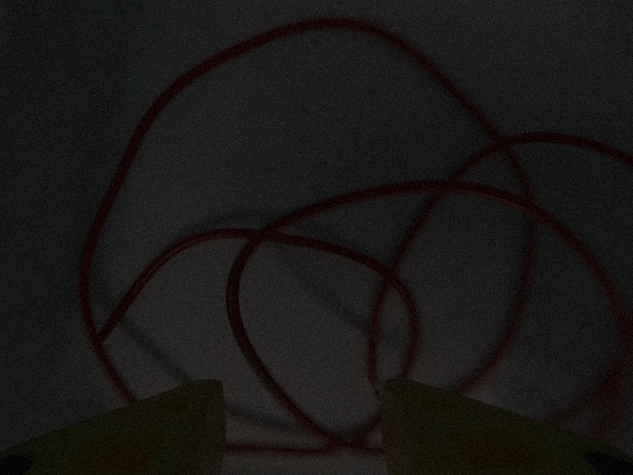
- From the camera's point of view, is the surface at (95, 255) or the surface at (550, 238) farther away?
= surface at (550, 238)
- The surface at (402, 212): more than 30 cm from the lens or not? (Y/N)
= N.
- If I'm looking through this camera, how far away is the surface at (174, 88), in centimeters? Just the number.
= 14.1
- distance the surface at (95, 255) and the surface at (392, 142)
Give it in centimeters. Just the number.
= 9.7
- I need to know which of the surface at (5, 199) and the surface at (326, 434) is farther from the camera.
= surface at (326, 434)
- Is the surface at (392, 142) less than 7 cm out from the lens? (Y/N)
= N.
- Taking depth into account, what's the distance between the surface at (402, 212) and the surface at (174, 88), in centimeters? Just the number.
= 8.0
